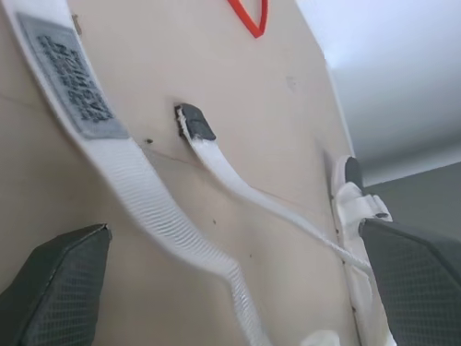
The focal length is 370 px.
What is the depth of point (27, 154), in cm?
9.0
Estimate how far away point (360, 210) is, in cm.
36.3
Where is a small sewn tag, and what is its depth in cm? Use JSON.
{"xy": [53, 43], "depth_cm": 10.3}
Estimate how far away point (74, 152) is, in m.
0.100
